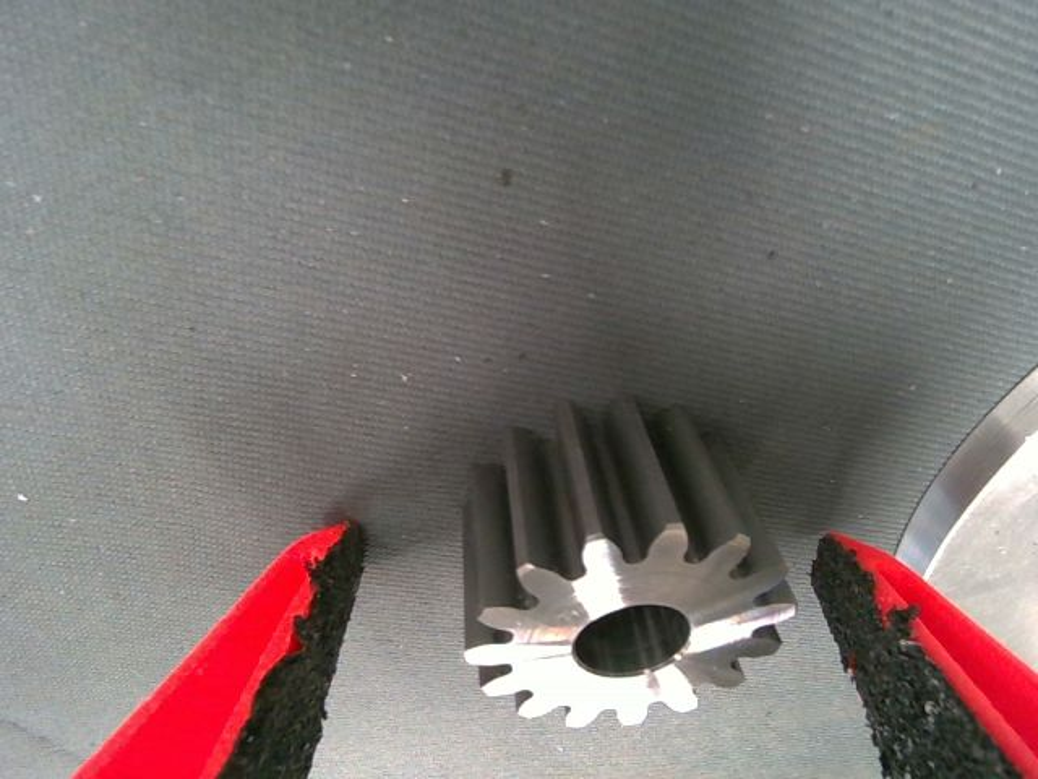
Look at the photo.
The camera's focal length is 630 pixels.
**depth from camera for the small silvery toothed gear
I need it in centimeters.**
6.9 centimetres

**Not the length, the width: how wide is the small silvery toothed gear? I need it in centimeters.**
3.7 centimetres

